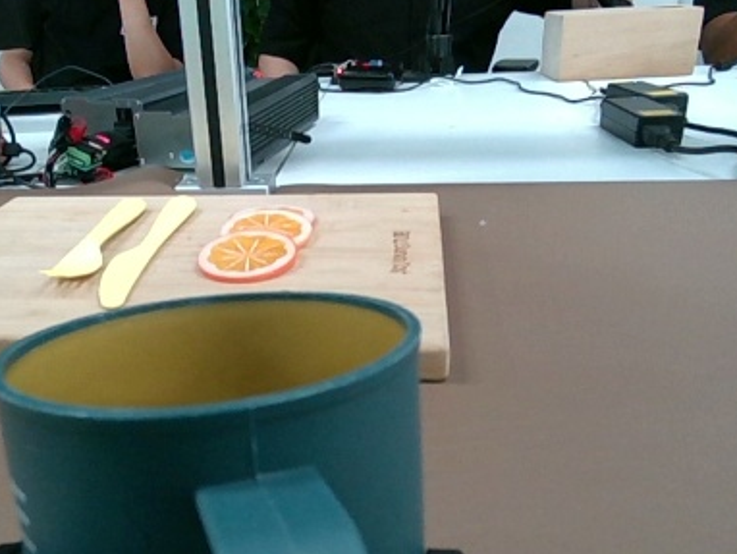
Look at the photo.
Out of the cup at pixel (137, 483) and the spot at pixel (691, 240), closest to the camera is the cup at pixel (137, 483).
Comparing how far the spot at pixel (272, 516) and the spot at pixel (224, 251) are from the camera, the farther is the spot at pixel (224, 251).
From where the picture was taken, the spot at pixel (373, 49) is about 1.50m away.
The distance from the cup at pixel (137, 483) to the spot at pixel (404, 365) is 0.05m.
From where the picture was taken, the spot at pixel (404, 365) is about 0.12m away.
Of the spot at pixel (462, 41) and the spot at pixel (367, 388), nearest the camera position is the spot at pixel (367, 388).
